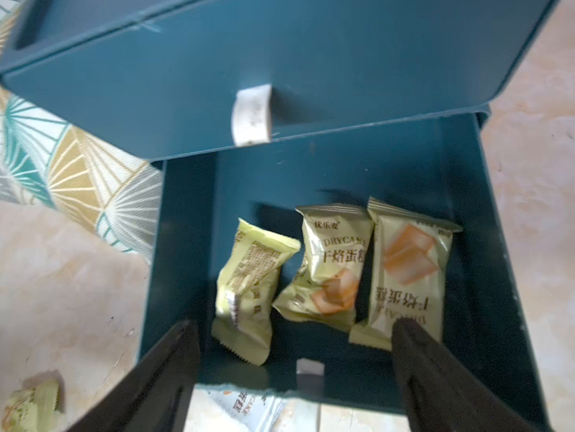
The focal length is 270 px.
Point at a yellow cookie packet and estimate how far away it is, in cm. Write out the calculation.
Location: (247, 277)
Endpoints: (216, 282), (272, 299)
Span in pixels = sqrt((272 - 216)^2 + (299 - 282)^2) = 59 px
Physical span ≈ 3.7 cm
Distance from the camera = focal length * physical span / span in pixels = 270 * 3.7 / 59 = 16.9 cm
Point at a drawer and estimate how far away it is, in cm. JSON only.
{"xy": [414, 163], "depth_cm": 18.6}
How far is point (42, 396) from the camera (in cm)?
29.8
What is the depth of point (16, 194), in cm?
30.6
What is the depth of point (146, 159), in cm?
16.6
